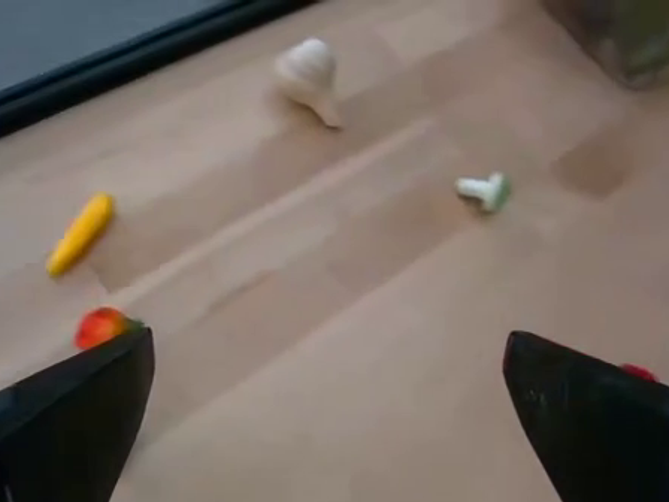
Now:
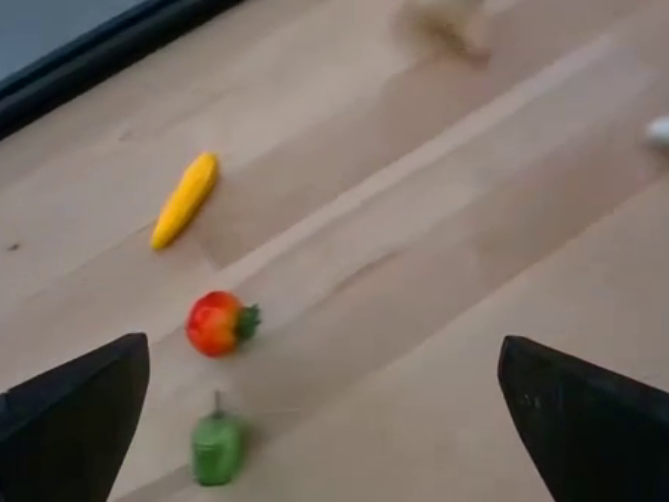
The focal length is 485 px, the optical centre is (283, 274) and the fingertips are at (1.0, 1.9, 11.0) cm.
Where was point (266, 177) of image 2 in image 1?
[156, 215]
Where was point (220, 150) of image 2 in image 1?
[115, 192]
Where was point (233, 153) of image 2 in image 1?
[127, 195]
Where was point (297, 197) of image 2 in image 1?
[182, 233]
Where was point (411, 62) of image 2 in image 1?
[279, 130]
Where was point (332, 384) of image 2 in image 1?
[208, 388]
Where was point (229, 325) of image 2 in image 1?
[114, 334]
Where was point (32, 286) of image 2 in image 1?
out of view
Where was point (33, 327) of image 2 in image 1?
out of view
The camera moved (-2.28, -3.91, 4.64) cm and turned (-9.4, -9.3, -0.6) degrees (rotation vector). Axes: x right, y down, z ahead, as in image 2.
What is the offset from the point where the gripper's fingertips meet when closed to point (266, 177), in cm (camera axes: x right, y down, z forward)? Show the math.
In image 1: (156, 215)
Lens distortion: small
Without the rotation = (156, 215) rotated by (9.4, 9.3, 0.6) degrees = (236, 134)
Disparity in y = 134 - 177 = -43 px
Pixels from centre = 134 - 274 = -140 px
Depth = (focal length × move down - pixels from centre × move ahead) / disparity = (485 × (-3.91) - (-140) × 4.64) / (-43) = (-1896.35 - (-649.6)) / (-43) = -1246.75 / (-43) = 29.0 cm
Right of the camera = (x - centre x) × depth / focal length = (266 - 283) × 29.0 / 485 = -1.0 cm
Down from the camera = (y - centre y) × depth / focal length = (177 - 274) × 29.0 / 485 = -5.8 cm
Offset = (right, down, depth) - fingertips = (-1.0, -5.8, 29.0) - (1.0, 1.9, 11.0) = (-2.0, -7.7, 18.0) cm
If I closed now, would that point be between the fingertips? no
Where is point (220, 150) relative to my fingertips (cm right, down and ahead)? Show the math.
In image 1: (115, 192)
Lens distortion: small
Without the rotation = (115, 192) rotated by (9.4, 9.3, 0.6) degrees = (196, 111)
Disparity in y = 111 - 150 = -39 px
Pixels from centre = 111 - 274 = -163 px
Depth = (focal length × move down - pixels from centre × move ahead) / disparity = (485 × (-3.91) - (-163) × 4.64) / (-39) = (-1896.35 - (-756.32)) / (-39) = -1140.03 / (-39) = 29.2 cm
Right of the camera = (x - centre x) × depth / focal length = (220 - 283) × 29.2 / 485 = -3.8 cm
Down from the camera = (y - centre y) × depth / focal length = (150 - 274) × 29.2 / 485 = -7.5 cm
Offset = (right, down, depth) - fingertips = (-3.8, -7.5, 29.2) - (1.0, 1.9, 11.0) = (-4.8, -9.4, 18.2) cm
If I closed now, would that point be between the fingertips? no
